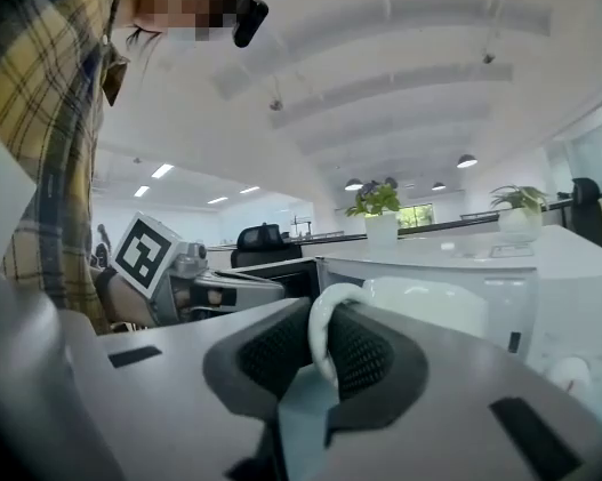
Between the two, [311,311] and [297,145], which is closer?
[311,311]

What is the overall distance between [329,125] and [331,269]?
13.055ft

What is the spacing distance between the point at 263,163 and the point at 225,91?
1562 millimetres

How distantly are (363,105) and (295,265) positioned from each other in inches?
150.62

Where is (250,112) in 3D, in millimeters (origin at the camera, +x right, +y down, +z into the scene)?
(-1055, -2443, 2776)

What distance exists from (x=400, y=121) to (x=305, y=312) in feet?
14.92

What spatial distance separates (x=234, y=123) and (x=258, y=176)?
112.1 cm

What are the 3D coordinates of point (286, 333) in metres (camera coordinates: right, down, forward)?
(-0.009, 0.049, 0.088)

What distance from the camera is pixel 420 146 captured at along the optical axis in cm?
362.7

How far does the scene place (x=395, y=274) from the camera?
0.20 metres

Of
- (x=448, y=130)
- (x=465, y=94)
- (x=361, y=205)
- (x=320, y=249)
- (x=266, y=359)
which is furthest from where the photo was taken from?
(x=448, y=130)

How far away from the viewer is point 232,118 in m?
2.52

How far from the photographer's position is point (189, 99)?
5.957 ft

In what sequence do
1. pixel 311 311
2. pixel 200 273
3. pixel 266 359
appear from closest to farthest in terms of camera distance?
1. pixel 266 359
2. pixel 311 311
3. pixel 200 273

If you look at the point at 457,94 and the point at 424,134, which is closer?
the point at 457,94

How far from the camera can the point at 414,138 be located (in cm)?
339.6

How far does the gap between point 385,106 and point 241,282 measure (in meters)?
4.10

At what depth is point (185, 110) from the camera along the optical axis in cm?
184.0

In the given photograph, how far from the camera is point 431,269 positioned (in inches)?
6.13

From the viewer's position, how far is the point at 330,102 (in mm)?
2671

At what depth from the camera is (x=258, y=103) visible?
254.4cm

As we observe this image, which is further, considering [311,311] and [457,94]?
[457,94]

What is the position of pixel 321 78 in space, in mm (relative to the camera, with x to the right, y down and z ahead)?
(268, -2676, 2097)
